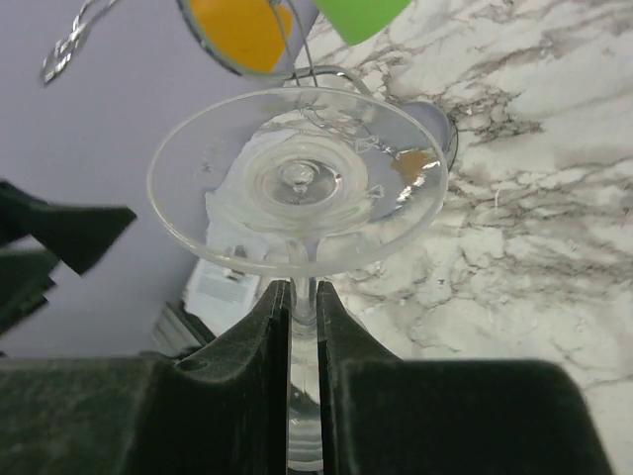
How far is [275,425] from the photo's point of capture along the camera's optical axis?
87mm

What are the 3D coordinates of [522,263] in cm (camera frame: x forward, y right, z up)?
(32.6, 17.2, -2.0)

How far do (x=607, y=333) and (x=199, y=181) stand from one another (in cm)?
29.9

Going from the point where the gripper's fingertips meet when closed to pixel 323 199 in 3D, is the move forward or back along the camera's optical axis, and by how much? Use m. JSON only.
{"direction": "back", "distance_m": 0.053}

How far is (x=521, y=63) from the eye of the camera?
0.401 m

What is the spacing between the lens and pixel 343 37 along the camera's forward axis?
29.6 cm

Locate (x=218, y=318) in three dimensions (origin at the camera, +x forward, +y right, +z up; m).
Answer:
(0.632, -0.166, -0.127)

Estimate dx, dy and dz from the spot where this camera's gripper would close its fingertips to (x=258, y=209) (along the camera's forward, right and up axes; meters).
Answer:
(-0.055, -0.009, 0.027)

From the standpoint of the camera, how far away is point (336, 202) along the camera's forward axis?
0.095m

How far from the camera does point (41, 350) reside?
678mm

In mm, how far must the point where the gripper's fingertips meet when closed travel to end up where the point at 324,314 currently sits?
45

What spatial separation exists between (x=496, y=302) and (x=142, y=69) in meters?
0.674

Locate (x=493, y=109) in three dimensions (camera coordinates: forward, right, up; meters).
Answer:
(0.405, 0.182, 0.138)

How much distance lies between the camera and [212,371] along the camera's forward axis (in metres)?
0.066

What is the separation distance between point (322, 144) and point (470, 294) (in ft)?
0.944

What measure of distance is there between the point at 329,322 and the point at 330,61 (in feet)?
2.231

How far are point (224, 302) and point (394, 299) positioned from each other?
33.2cm

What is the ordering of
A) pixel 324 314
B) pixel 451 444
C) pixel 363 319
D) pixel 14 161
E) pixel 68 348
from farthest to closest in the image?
1. pixel 68 348
2. pixel 14 161
3. pixel 363 319
4. pixel 324 314
5. pixel 451 444

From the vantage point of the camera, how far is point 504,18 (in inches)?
17.29

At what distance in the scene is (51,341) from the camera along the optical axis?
0.686 m

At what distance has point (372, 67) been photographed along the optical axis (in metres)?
0.590

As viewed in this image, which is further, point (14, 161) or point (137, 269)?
point (137, 269)

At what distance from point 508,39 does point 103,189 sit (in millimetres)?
657

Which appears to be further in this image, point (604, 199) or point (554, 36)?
point (554, 36)

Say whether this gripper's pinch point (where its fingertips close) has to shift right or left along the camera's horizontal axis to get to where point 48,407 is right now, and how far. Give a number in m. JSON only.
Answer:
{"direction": "left", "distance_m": 0.016}

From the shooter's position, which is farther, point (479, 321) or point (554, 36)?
point (554, 36)

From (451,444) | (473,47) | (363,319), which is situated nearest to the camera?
(451,444)
